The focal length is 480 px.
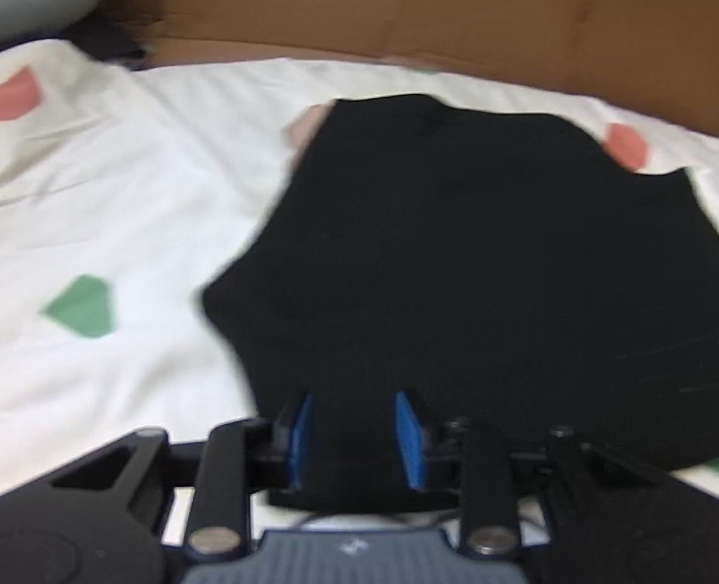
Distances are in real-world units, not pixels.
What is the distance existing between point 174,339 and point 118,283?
51mm

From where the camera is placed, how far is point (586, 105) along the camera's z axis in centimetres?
41.2

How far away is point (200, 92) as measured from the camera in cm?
35.1

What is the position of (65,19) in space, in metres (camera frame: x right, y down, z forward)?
(-0.327, -0.302, 0.381)

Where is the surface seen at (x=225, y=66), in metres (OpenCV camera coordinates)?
(-0.125, -0.210, 0.389)

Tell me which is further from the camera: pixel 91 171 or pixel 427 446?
pixel 91 171

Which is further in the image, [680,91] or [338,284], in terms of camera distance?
[680,91]

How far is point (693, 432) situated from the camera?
182 mm

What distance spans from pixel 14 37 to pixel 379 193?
444 mm

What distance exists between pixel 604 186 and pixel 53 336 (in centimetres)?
32.9

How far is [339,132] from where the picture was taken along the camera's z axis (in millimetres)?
292

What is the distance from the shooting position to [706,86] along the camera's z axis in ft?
1.242

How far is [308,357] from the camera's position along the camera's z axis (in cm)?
19.1

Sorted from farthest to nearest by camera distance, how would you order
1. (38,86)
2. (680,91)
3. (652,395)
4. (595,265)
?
(680,91) → (38,86) → (595,265) → (652,395)

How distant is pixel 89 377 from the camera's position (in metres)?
0.191

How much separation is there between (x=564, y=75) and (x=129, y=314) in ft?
1.628

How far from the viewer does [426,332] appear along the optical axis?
7.91 inches

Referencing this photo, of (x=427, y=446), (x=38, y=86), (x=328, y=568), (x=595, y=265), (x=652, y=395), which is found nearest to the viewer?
(x=328, y=568)

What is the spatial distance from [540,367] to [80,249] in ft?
0.822

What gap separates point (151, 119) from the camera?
31.9cm

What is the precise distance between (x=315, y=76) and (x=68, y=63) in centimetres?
23.1

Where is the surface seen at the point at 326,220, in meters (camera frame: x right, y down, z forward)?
(-0.017, -0.036, 0.237)

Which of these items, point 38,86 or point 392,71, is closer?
point 38,86
